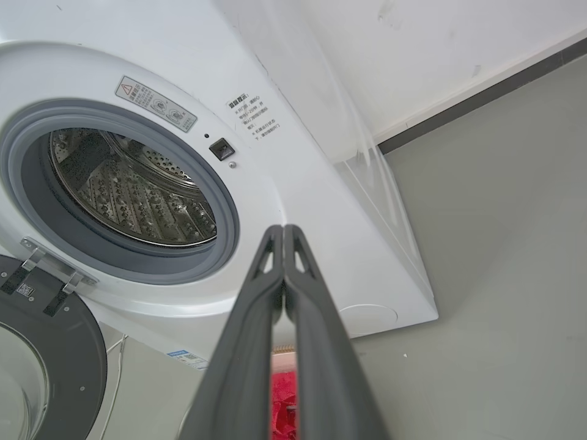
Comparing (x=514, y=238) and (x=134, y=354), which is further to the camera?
(x=134, y=354)

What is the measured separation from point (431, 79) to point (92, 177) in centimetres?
86.6

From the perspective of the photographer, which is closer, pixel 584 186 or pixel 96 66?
pixel 96 66

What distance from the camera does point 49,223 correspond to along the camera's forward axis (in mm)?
462

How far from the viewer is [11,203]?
0.429 m

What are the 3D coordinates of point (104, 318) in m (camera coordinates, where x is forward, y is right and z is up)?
(0.613, -0.400, -0.207)

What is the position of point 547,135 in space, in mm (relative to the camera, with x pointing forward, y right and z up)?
(669, 558, 187)

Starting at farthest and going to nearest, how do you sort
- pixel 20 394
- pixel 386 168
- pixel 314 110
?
1. pixel 386 168
2. pixel 20 394
3. pixel 314 110

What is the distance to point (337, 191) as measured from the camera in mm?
353

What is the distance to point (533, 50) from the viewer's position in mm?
744

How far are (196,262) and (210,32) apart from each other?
38.6 cm

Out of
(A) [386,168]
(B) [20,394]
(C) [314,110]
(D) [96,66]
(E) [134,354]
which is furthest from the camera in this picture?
(E) [134,354]

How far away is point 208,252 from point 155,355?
2.264 ft

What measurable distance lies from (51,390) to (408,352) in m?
0.634

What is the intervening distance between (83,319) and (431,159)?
0.896 metres

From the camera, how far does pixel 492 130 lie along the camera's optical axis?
0.774 metres

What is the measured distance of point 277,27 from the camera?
37.8cm

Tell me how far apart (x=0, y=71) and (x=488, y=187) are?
33.06 inches

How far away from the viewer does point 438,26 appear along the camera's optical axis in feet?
2.388

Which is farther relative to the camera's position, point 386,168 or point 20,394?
point 386,168

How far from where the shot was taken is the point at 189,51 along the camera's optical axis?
25.5 cm

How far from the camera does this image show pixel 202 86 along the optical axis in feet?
0.904

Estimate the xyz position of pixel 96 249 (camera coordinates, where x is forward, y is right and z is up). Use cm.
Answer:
(52.4, -35.5, -5.2)
